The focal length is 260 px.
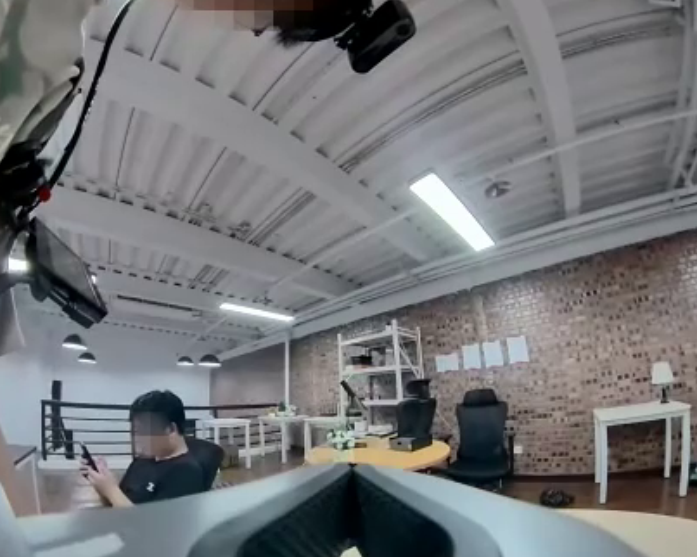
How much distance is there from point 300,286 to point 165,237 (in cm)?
179.5

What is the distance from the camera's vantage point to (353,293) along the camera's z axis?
12.423 feet

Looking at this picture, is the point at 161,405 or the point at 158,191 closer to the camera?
the point at 161,405

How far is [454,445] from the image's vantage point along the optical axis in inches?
102.63

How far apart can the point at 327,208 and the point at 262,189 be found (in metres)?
0.68

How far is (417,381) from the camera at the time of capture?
6.963 ft

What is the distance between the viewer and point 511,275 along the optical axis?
2.82 metres

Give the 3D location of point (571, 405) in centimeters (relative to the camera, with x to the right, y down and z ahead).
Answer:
(229.8, 117.3, 194.6)

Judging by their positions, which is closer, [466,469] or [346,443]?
[346,443]

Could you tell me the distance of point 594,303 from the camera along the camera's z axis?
6.977ft

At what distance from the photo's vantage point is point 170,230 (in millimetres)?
2524

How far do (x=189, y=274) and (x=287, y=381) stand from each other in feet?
8.93

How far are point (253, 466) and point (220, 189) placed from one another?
3866 mm

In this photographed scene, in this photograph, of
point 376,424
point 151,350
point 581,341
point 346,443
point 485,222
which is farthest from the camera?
point 151,350

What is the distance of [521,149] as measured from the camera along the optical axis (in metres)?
1.96

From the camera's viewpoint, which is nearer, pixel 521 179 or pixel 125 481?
pixel 125 481

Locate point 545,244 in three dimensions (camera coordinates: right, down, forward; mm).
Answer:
(2138, -459, 2513)

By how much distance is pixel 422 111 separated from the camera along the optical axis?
5.772ft

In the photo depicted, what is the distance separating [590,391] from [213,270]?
5.02 meters

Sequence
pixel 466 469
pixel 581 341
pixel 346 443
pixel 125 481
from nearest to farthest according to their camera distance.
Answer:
1. pixel 125 481
2. pixel 346 443
3. pixel 466 469
4. pixel 581 341

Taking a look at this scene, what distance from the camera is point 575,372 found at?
2.04 metres

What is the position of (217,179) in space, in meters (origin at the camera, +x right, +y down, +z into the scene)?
(-1.161, -0.927, 2.232)

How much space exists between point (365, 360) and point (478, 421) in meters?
1.74
